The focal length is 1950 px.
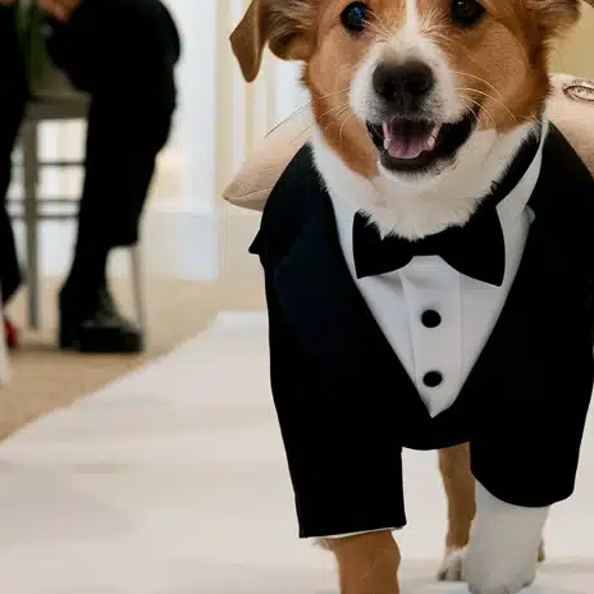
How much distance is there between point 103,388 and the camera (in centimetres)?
359

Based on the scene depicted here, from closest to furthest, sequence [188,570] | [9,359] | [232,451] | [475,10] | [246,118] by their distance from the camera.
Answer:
1. [475,10]
2. [188,570]
3. [232,451]
4. [9,359]
5. [246,118]

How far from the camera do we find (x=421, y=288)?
163 centimetres

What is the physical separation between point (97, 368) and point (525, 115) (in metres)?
2.36

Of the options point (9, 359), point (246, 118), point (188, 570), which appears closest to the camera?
point (188, 570)

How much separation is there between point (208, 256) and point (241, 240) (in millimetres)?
114

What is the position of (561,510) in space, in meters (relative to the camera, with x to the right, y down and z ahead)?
(0.32, 0.26, 2.40)

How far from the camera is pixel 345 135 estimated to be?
1.63m

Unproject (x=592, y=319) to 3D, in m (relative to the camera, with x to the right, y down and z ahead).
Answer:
(0.26, 0.02, 1.71)

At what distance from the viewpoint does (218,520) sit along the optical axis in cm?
236

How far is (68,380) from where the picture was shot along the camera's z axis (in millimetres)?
3700

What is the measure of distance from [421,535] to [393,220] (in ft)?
2.39

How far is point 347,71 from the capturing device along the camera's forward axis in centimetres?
160

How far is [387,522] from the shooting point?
64.1 inches

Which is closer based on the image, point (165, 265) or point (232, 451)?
point (232, 451)

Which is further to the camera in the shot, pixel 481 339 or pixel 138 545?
pixel 138 545

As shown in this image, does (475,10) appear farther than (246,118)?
No

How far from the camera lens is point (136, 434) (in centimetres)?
303

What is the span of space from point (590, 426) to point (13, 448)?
2.95ft

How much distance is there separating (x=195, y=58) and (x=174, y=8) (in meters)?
0.78

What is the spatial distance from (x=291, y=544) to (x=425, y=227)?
68 cm

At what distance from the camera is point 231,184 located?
2.02 meters

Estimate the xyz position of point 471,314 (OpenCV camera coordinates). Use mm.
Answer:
(147, 15, 1641)
